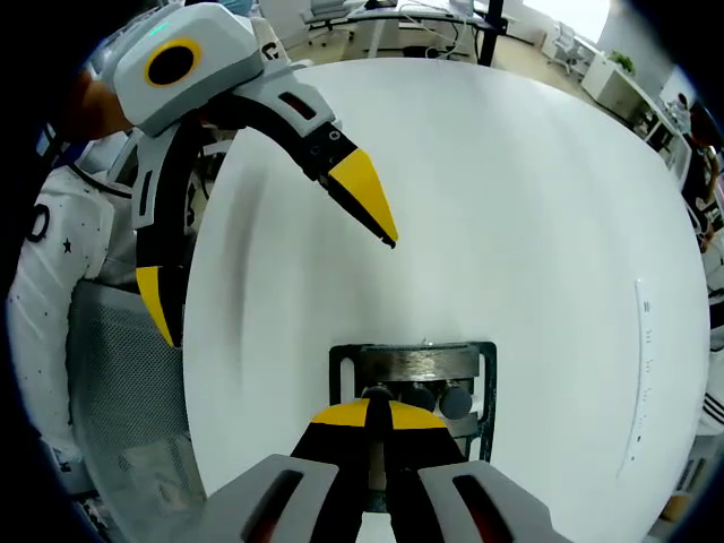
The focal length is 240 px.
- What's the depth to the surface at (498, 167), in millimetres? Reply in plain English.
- Relative to the camera, the surface at (498, 167) sits at a depth of 228 millimetres.
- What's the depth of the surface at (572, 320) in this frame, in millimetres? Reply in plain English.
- Seen from the camera, the surface at (572, 320) lies at a depth of 182 millimetres.
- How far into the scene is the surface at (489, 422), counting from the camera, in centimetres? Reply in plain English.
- The camera is separated from the surface at (489, 422) by 16.7 centimetres.
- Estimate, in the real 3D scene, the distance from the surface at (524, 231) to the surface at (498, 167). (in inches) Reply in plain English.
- The surface at (524, 231) and the surface at (498, 167) are 3.3 inches apart.
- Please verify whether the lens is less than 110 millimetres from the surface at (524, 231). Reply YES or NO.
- NO
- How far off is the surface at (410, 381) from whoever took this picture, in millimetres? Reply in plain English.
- The range from the camera to the surface at (410, 381) is 143 millimetres.
